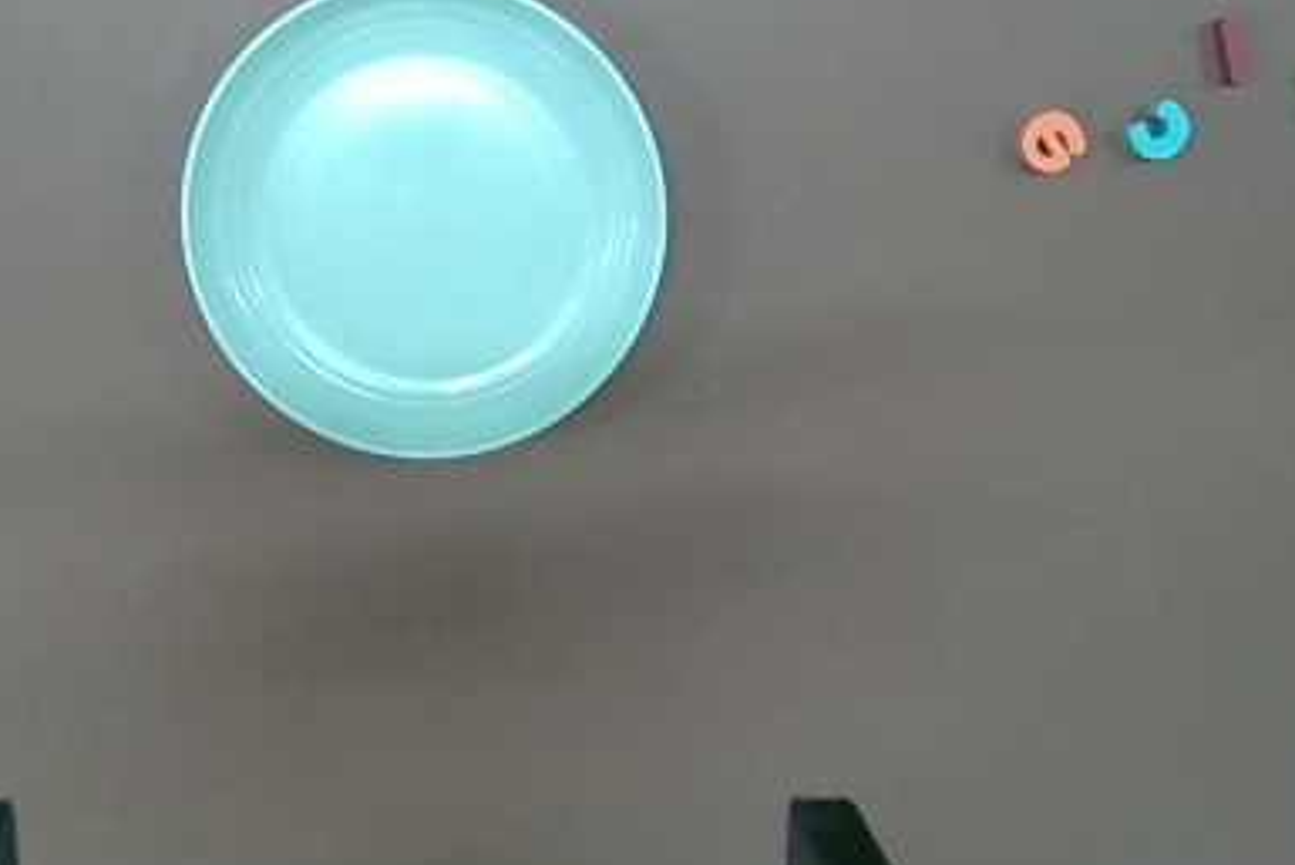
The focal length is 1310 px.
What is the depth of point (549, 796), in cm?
59.6
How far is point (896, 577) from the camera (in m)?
0.58
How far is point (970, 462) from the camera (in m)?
0.57
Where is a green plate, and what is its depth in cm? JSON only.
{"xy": [428, 210], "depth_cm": 54.7}
